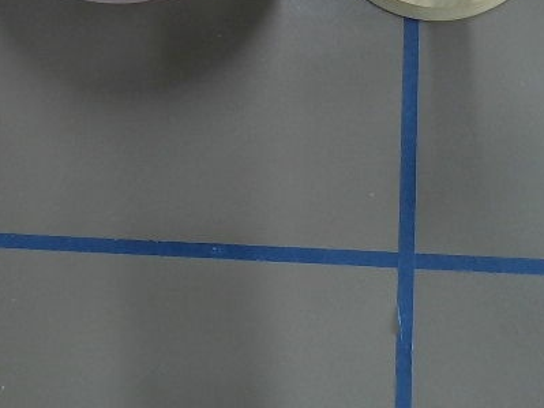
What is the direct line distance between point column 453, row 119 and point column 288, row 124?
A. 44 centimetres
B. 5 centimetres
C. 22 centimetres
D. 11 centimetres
D
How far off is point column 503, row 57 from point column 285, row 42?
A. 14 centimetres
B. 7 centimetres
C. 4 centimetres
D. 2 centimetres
A
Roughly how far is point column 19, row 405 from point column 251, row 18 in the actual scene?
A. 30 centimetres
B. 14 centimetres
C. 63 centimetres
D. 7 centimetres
A
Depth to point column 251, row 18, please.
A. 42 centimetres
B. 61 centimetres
A
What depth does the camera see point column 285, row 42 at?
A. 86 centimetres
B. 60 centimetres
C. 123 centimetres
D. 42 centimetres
D
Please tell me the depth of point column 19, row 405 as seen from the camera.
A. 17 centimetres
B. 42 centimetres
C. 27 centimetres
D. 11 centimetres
B
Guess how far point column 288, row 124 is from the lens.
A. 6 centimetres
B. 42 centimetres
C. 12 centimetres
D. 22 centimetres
B
